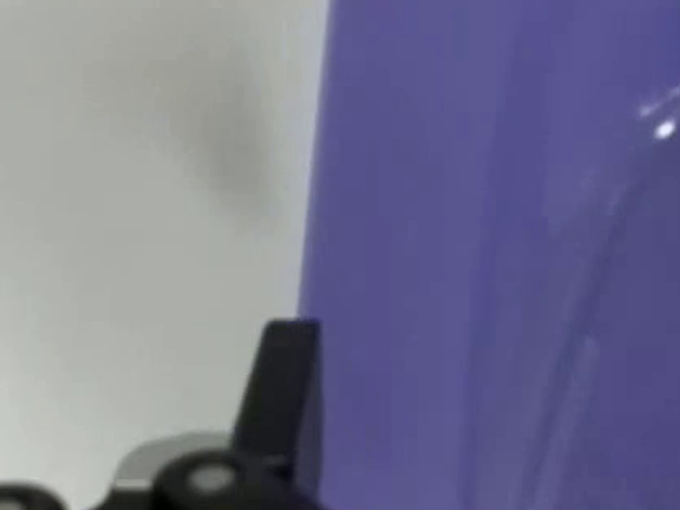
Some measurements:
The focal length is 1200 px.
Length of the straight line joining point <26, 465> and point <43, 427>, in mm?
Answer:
7mm
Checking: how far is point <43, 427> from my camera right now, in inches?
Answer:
7.9in
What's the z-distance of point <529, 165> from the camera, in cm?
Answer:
21.2cm
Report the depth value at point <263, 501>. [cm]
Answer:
11.5cm
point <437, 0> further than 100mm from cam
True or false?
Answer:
true
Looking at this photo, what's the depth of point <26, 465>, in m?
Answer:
0.203m
